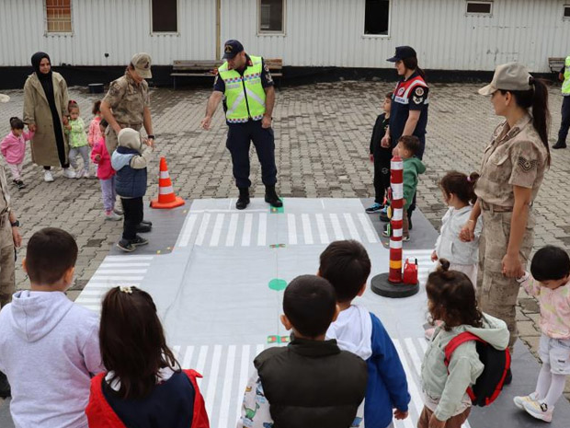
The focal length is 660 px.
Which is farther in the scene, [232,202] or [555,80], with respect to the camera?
[555,80]

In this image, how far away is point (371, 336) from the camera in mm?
2834

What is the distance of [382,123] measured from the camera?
755 cm

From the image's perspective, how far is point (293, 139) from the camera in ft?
43.1

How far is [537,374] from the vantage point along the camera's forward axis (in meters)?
4.64

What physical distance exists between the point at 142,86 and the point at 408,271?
382cm

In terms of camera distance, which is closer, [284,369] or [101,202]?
[284,369]

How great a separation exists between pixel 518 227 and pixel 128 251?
13.6 feet

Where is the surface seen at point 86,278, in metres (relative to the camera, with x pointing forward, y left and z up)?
(6.28, 1.91, -0.62)

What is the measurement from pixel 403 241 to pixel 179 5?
51.4ft

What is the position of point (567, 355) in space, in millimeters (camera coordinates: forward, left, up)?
(3841, -1609, -807)

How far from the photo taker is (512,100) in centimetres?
409

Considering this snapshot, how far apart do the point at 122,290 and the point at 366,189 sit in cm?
723

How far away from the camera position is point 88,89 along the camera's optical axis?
20.1 m

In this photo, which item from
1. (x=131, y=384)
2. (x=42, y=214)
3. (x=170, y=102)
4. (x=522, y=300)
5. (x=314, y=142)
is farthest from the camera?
(x=170, y=102)

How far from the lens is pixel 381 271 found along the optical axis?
20.9ft

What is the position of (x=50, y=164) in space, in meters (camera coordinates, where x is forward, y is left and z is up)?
(9.82, 3.54, 0.75)

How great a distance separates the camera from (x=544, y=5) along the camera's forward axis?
2091 cm

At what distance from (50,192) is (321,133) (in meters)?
6.32

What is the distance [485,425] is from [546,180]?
672 cm

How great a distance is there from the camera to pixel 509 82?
405 centimetres

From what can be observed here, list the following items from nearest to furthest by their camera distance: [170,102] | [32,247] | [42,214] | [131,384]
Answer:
[131,384], [32,247], [42,214], [170,102]

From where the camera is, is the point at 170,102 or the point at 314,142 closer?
the point at 314,142
